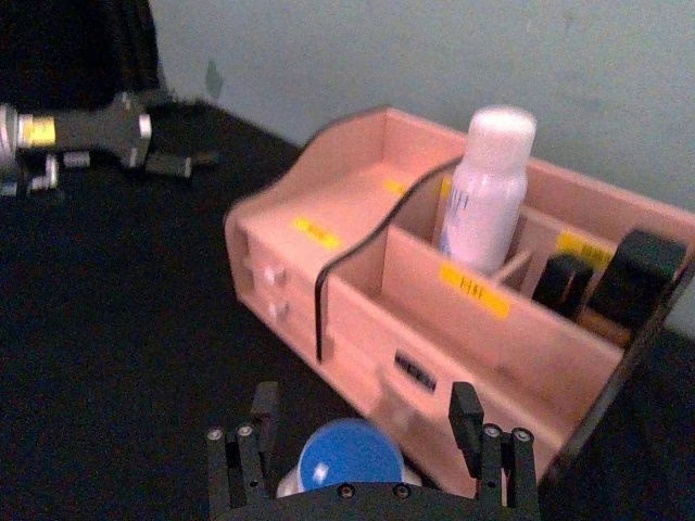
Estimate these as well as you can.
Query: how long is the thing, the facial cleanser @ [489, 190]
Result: 9.6cm.
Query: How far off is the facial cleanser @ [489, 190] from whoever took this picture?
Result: 24.3cm.
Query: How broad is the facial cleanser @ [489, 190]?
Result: 4.3cm.
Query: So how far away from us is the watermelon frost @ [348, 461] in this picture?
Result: 21.8cm.
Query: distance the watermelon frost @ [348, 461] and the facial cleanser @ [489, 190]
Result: 16.6cm.
